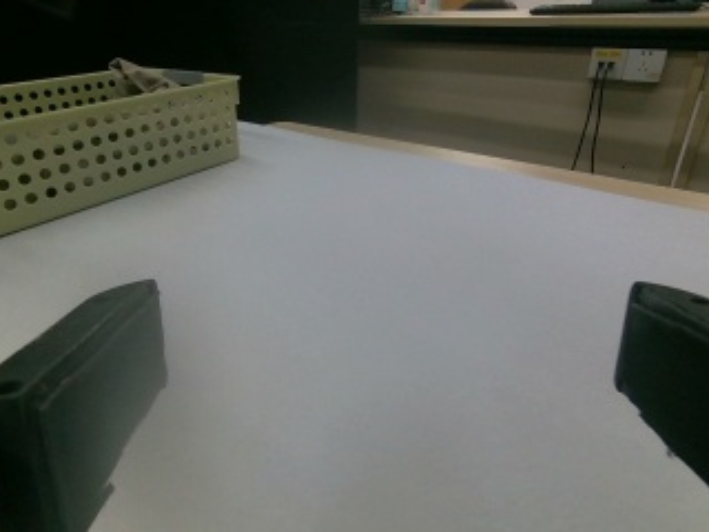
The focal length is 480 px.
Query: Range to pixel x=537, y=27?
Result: I'd estimate 104.1 cm.
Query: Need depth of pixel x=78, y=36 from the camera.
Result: Around 76.3 cm.
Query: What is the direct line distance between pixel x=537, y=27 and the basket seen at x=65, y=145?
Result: They're about 100.5 cm apart.
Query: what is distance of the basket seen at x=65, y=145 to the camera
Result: Maybe 36.9 cm.
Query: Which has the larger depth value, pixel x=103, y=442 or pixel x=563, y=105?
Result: I think pixel x=563, y=105.
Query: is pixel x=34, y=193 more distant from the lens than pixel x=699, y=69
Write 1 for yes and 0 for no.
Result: 0
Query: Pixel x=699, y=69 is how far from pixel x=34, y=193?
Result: That's roughly 143.5 cm.
